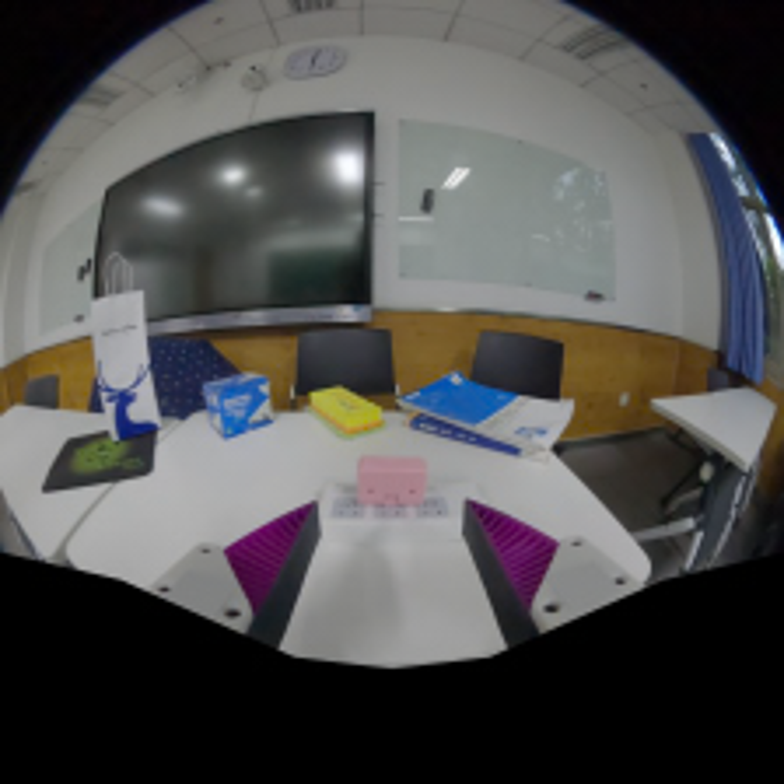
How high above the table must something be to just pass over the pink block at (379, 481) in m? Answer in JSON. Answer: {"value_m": 0.084}
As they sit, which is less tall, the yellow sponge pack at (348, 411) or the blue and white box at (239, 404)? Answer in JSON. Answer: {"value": "yellow sponge pack"}
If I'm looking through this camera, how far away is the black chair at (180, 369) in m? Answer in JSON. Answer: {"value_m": 1.082}
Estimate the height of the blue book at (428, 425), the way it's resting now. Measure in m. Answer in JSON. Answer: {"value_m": 0.019}
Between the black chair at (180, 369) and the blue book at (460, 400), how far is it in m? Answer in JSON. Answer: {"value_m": 1.154}
